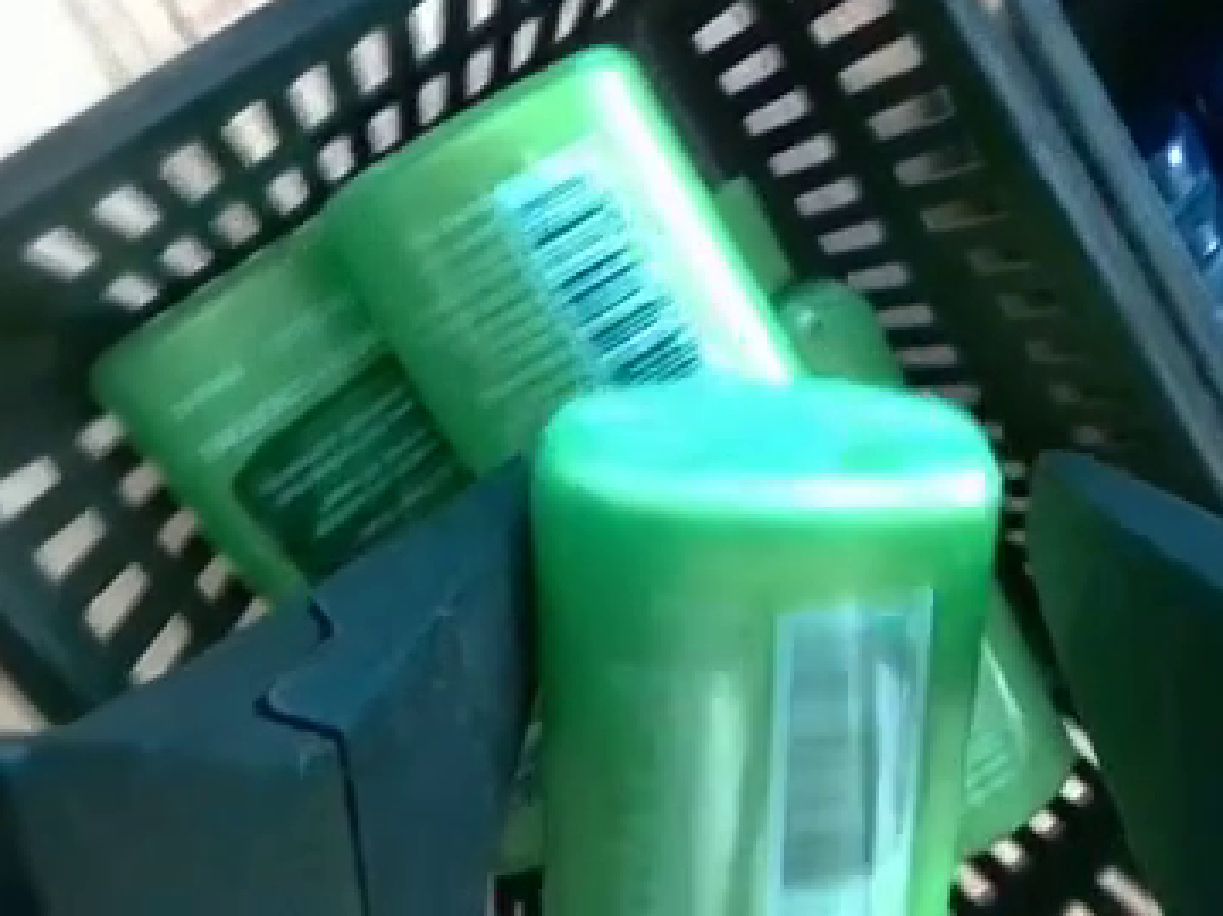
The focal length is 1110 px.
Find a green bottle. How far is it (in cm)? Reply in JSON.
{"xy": [764, 512], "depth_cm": 7.9}
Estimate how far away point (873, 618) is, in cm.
8.2
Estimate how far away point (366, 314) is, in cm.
12.2
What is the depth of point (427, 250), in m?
0.114
